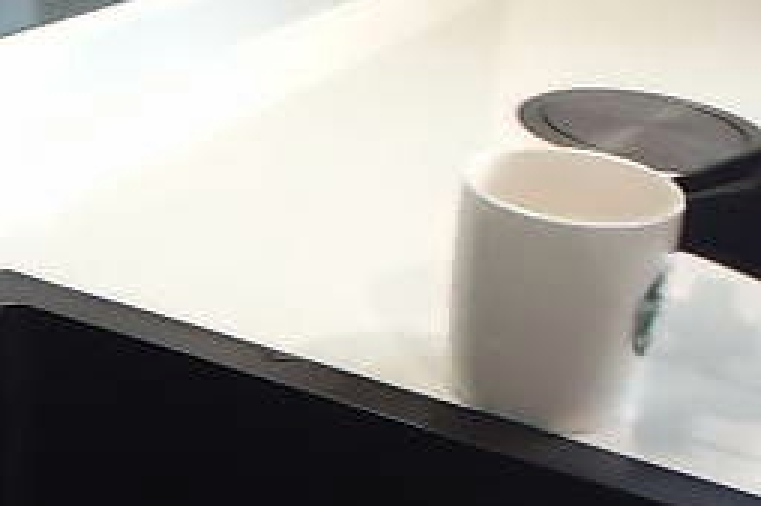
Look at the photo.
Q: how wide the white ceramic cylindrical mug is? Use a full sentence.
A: To grasp the white ceramic cylindrical mug, the gripper must open about 3.2 inches.
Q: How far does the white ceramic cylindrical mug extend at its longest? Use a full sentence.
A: Measured end to end, the white ceramic cylindrical mug is approximately 4.5 inches.
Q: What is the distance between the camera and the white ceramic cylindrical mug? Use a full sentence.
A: The white ceramic cylindrical mug appears at a camera distance of 19.5 inches.
